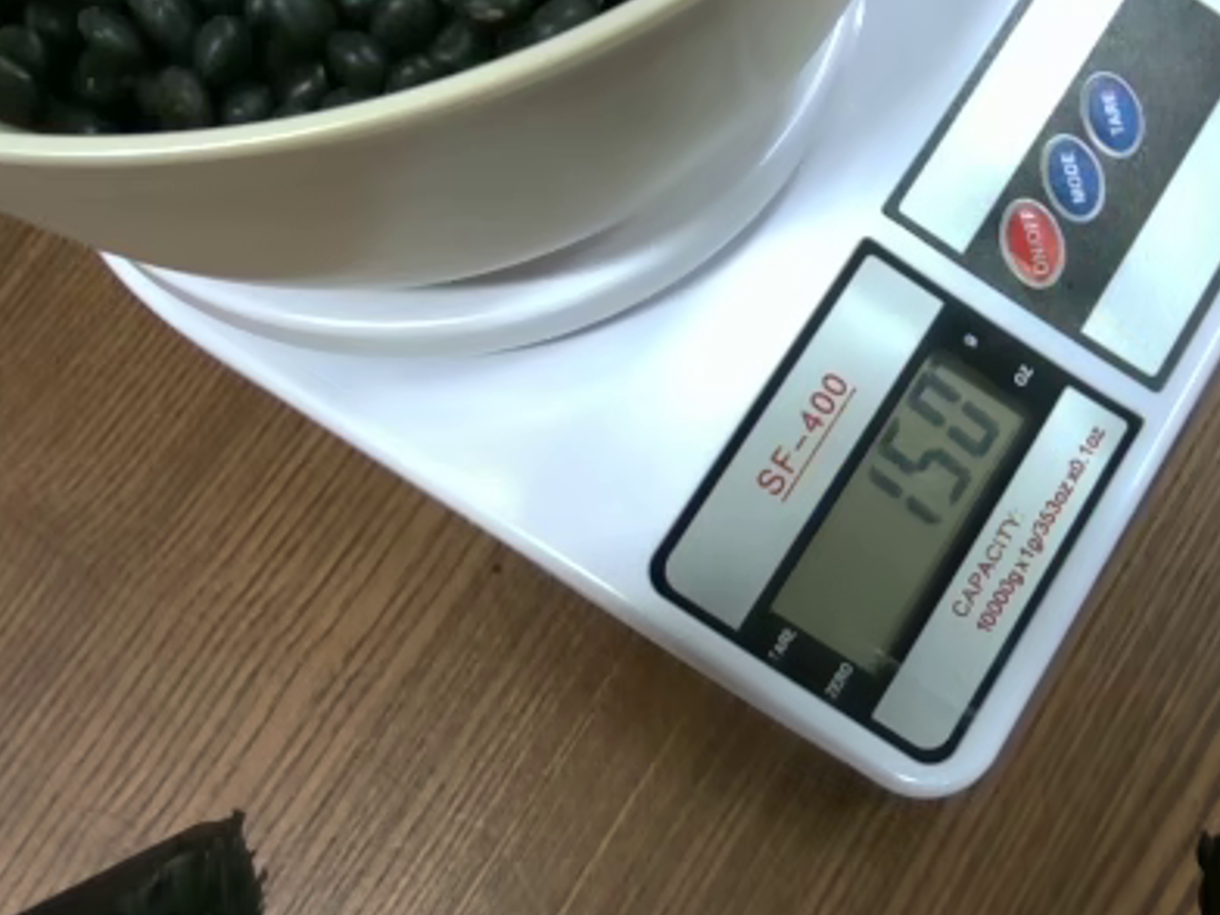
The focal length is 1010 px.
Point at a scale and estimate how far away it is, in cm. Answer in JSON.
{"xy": [823, 449], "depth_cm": 16.2}
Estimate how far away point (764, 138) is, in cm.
15.2
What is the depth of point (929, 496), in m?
0.163
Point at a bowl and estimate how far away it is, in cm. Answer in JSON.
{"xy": [427, 185], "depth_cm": 9.6}
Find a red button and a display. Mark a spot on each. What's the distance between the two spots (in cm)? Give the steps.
Red button: at (1031, 234), depth: about 17.1 cm
Display: at (869, 558), depth: about 16.0 cm
Offset across the image: about 6.2 cm
Depth offset = 17.1 - 16.0 = 1.1 cm
Total distance = sqrt(offset across the image^2 + depth offset^2) = sqrt(6.2^2 + 1.1^2) = 6.3 cm
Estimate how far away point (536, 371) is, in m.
0.162
